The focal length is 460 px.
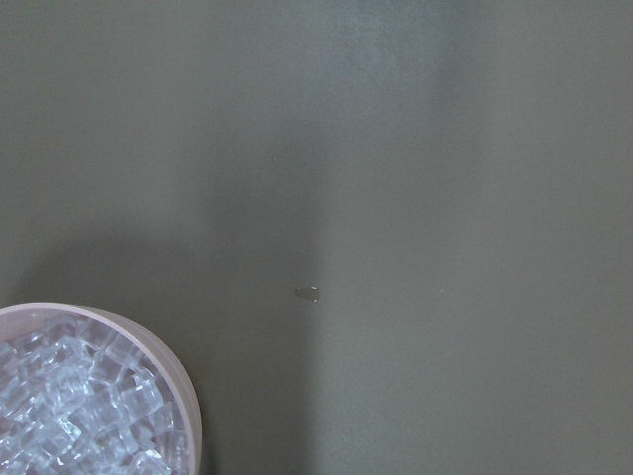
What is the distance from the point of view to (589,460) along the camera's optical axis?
364 millimetres

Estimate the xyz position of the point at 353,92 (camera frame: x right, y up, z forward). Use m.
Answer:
(0.030, 0.120, 0.383)

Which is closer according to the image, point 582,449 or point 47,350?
point 47,350

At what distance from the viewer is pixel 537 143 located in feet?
1.221

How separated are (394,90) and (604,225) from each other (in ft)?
0.663

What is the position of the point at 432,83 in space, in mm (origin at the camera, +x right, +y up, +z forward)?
(95, 126, 379)

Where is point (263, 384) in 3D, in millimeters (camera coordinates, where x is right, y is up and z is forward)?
(-45, -124, 382)

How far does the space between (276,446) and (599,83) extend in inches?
15.69

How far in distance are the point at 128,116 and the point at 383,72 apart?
22.1 cm

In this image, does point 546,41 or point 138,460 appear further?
point 546,41

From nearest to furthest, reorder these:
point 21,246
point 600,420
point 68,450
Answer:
point 68,450
point 600,420
point 21,246

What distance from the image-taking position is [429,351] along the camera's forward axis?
37.4 centimetres

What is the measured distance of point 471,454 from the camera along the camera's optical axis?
1.215 ft

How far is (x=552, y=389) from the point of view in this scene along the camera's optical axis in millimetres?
368

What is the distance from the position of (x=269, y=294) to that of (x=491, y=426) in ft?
0.687

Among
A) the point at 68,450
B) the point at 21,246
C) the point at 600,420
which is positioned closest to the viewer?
the point at 68,450

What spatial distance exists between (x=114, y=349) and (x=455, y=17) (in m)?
0.376

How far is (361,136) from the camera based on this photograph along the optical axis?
1.251 feet

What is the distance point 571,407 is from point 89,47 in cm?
50.4

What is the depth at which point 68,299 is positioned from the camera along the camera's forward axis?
0.394 meters

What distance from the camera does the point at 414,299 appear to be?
1.233 feet

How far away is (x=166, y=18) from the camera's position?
1.294ft
